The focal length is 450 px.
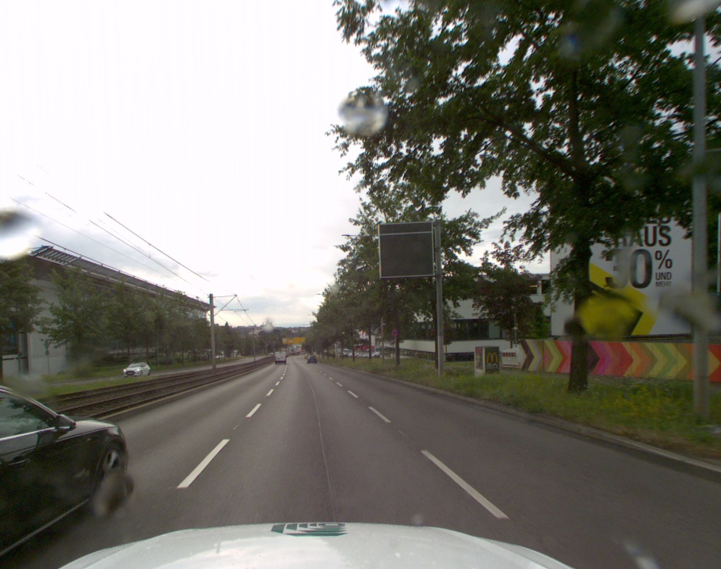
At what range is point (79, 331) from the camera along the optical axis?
43810mm

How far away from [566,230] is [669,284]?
14.2 m

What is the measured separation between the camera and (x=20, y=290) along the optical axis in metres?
34.0

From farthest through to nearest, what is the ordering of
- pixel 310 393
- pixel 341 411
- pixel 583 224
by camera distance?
pixel 310 393, pixel 341 411, pixel 583 224

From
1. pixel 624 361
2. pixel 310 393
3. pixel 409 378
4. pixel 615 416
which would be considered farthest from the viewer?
pixel 409 378

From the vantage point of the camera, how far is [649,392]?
9.92 m

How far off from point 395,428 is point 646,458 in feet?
13.2

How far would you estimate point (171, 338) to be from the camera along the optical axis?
7407 centimetres

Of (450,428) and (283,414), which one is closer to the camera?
(450,428)

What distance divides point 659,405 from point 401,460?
6003 millimetres

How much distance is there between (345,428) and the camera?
8901mm

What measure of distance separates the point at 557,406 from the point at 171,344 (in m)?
73.9

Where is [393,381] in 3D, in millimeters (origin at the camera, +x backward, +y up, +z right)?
(-24337, -5190, 1651)

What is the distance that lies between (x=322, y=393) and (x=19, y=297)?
1173 inches

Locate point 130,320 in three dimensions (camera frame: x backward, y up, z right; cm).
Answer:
(-5564, -451, -3012)

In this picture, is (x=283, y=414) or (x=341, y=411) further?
(x=341, y=411)

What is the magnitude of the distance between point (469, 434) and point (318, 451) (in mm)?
3148

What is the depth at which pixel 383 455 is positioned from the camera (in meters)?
6.54

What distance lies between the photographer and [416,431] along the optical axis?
28.5 ft

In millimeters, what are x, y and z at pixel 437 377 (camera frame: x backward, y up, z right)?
(-19797, -4006, 3207)

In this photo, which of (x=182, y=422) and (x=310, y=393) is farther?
(x=310, y=393)

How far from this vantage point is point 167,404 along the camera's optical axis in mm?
12837

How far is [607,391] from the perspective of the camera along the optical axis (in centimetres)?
1128
